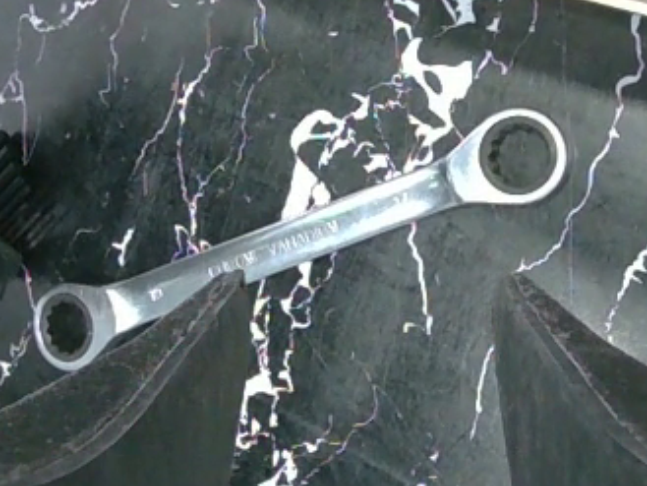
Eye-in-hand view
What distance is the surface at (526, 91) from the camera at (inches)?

11 inches.

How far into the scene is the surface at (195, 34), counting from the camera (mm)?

338 millimeters.

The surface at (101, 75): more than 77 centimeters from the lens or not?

No.

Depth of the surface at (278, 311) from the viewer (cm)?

33 centimeters.

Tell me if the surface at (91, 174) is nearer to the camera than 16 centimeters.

No.

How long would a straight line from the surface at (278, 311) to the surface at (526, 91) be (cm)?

12 centimeters.

